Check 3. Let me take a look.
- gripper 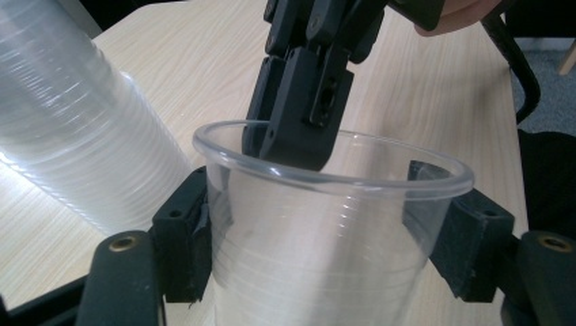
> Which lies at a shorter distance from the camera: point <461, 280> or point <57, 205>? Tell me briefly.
Point <461, 280>.
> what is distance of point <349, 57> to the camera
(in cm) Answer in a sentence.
The depth is 9.6 centimeters.
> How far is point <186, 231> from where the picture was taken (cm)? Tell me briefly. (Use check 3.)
About 6.7 centimeters.
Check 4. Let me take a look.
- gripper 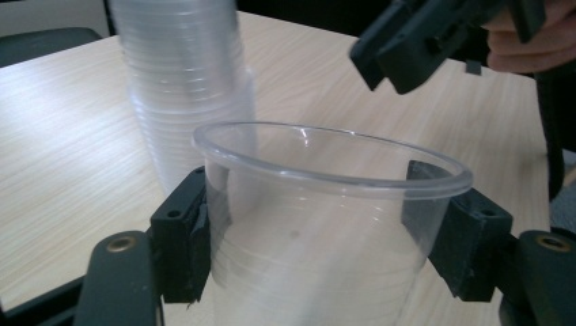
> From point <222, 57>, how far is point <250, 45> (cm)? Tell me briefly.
Roughly 34.3 centimeters.
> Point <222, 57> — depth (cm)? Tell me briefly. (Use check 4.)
14.7 centimeters.
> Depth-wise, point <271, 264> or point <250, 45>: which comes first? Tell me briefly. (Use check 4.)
Point <271, 264>, by the look of it.
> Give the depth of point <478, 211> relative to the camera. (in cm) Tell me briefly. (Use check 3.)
Around 6.9 centimeters.
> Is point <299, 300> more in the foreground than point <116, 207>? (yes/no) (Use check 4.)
yes
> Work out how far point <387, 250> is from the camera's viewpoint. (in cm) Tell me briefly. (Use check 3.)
Depth: 6.3 centimeters.
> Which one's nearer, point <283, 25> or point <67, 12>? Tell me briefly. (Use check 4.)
Going with point <283, 25>.
